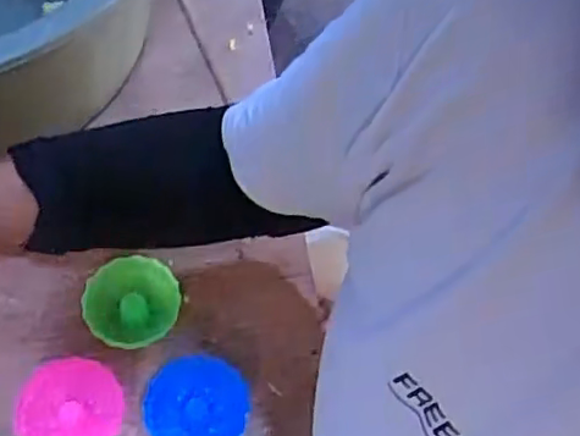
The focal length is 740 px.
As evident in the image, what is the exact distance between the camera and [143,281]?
19.11 inches

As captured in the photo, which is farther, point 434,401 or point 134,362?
point 134,362

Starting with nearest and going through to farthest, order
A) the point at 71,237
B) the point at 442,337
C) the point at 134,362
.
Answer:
the point at 442,337
the point at 71,237
the point at 134,362

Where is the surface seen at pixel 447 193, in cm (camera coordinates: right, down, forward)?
(5.3, -0.8, 25.1)

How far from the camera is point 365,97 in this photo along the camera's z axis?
0.273 m

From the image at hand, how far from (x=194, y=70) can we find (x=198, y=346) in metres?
0.239

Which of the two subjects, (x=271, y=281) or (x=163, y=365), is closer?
(x=163, y=365)

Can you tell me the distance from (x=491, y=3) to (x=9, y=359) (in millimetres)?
380

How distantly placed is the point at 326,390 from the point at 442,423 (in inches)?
2.76

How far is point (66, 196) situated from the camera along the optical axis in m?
0.418

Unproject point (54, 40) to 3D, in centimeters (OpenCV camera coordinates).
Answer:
(-13.0, -9.7, 40.1)

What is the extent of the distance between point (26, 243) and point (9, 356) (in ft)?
0.328

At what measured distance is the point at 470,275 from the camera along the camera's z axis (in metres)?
0.253

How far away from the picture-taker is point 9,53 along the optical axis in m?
0.389

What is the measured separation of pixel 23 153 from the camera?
405 mm

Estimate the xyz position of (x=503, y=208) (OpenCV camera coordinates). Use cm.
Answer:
(6.9, -0.3, 24.0)

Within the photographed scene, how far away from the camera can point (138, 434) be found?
0.456 meters

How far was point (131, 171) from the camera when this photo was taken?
16.83 inches

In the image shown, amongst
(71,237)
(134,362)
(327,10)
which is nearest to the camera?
(71,237)

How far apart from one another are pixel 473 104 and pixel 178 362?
279 mm

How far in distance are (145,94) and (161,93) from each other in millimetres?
13

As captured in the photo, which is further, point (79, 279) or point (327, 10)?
point (327, 10)

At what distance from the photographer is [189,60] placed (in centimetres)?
60.6
